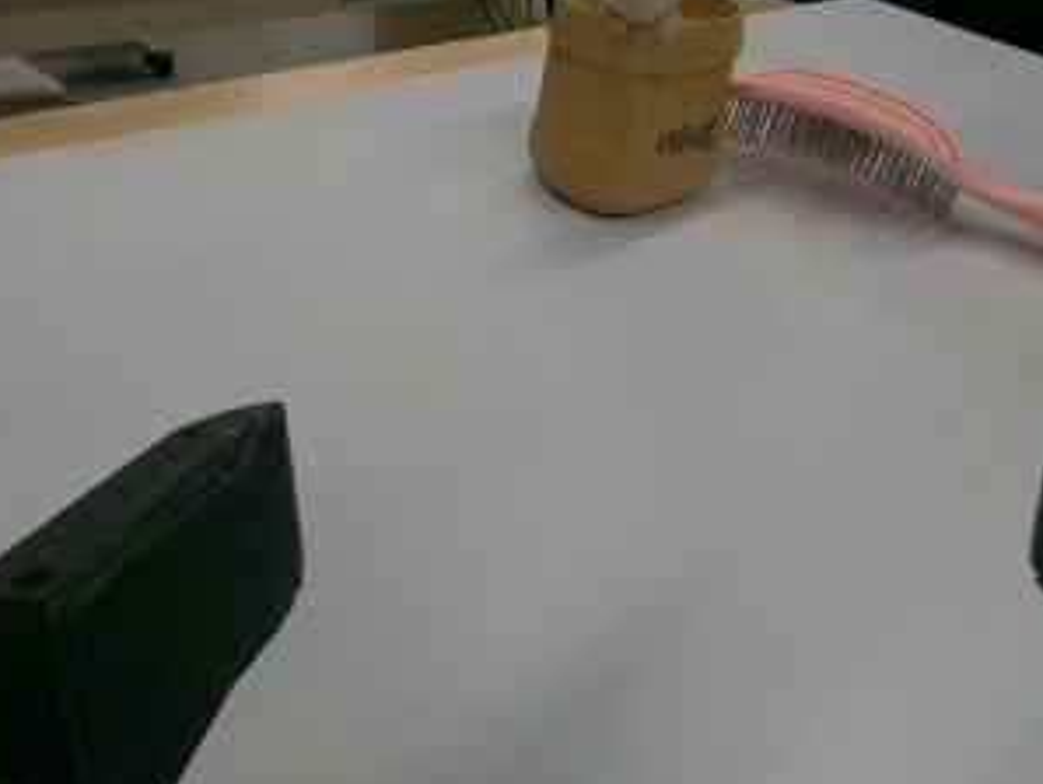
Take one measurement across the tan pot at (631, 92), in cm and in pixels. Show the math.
Real size ≈ 7.3 cm
Edge pixels: (544, 77), (723, 111)
Size in pixels = sqrt((723 - 544)^2 + (111 - 77)^2) = 182 px
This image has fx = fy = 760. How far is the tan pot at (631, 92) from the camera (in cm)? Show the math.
Distance from the camera = focal length * real size / size in pixels = 760 * 7.3 / 182 = 30.5 cm
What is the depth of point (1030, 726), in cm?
16.8
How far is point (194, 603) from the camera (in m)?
0.067
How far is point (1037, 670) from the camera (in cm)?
17.8
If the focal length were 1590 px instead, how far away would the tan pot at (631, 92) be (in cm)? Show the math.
Distance from the camera = focal length * real size / size in pixels = 1590 * 7.3 / 182 = 63.8 cm
